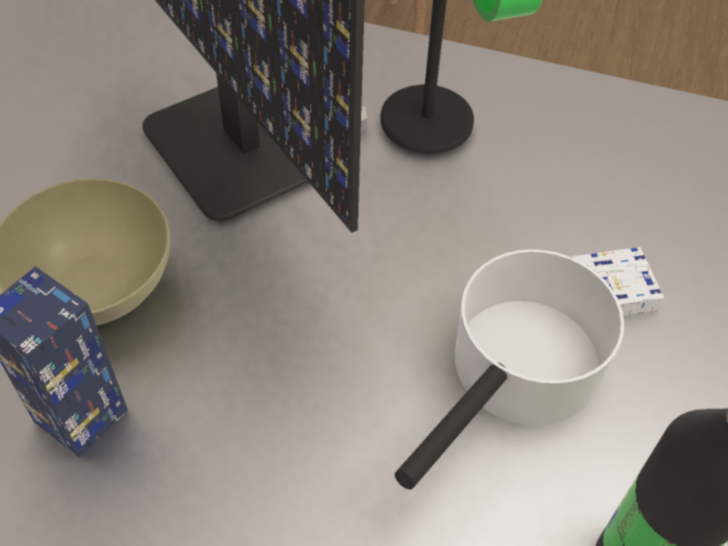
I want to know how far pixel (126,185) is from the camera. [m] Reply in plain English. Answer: 1.074 metres, roughly.
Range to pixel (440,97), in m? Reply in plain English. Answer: Maybe 1.271 metres.
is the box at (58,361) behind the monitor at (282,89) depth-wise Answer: No
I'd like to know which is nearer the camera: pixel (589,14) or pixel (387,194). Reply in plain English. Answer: Pixel (387,194), I think.
